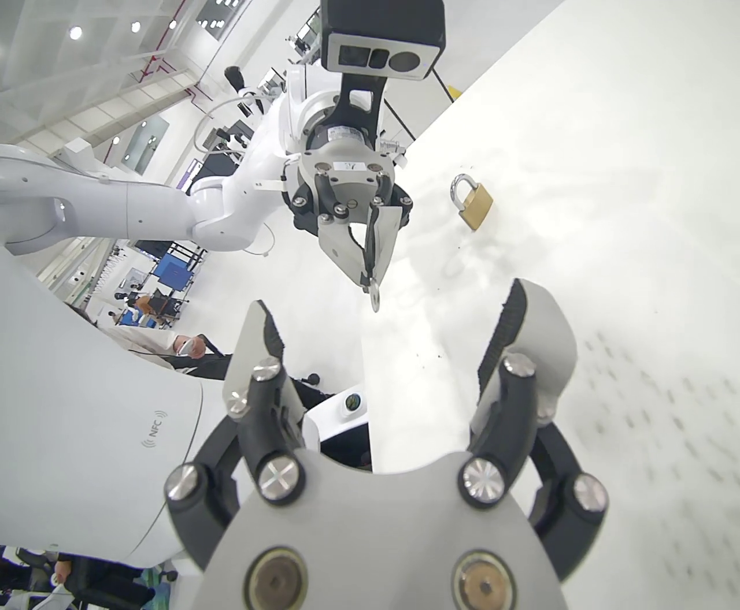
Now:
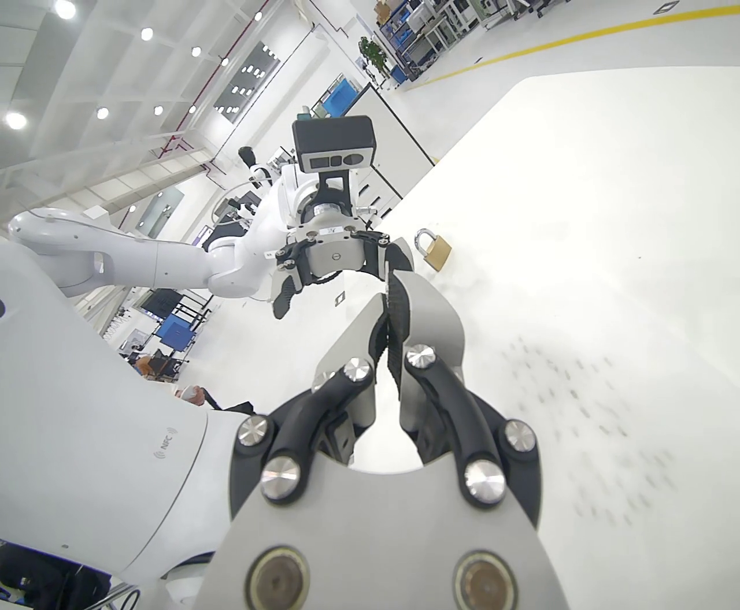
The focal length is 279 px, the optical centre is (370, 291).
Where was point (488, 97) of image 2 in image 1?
[517, 13]
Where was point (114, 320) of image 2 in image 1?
[109, 260]
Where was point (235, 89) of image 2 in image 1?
[218, 0]
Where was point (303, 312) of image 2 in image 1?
[302, 256]
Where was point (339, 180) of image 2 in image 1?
[366, 96]
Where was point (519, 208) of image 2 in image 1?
[595, 152]
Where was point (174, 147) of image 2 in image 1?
[155, 69]
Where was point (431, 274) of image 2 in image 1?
[467, 232]
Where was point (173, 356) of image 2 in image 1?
[173, 295]
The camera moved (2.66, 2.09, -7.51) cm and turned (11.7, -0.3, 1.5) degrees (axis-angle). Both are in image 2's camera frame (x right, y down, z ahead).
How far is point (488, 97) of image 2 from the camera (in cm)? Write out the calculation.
In image 1: (517, 13)
Lens distortion: too large to triangulate
Estimated depth: about 239.1 cm
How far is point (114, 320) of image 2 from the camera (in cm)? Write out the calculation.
In image 1: (109, 260)
Lens distortion: too large to triangulate
Estimated depth: about 424.3 cm
